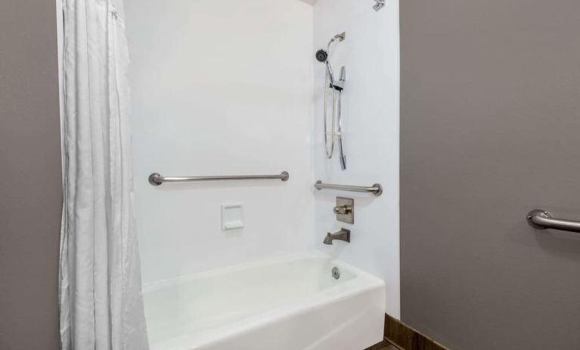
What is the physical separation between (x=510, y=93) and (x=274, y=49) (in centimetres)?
128

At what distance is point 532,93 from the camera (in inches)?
29.0

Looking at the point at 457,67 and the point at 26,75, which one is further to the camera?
the point at 457,67

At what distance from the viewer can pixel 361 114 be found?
136cm

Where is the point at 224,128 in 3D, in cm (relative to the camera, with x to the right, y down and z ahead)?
(-39, -28, 144)

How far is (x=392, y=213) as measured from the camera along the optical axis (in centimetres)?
119

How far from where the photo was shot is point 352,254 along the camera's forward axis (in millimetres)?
1428

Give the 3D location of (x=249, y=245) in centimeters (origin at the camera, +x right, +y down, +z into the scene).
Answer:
(-26, 45, 152)

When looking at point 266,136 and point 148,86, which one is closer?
point 148,86

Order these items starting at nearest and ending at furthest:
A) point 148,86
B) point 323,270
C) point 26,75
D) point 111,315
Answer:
point 26,75 < point 111,315 < point 148,86 < point 323,270

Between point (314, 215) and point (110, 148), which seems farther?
point (314, 215)

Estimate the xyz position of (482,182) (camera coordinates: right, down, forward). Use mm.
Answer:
(694, 29, 860)

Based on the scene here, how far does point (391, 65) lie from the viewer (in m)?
1.18

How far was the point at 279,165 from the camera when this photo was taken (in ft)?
5.32

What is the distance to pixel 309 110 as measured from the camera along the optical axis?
173 centimetres

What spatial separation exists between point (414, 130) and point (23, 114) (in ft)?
4.18

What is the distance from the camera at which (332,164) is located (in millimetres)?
1575

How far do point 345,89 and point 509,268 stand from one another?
1.14 metres

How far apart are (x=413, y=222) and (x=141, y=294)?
43.5 inches

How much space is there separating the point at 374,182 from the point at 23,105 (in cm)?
130

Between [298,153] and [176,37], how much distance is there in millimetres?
984

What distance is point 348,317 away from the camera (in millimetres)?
1103

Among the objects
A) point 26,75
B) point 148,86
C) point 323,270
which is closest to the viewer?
point 26,75
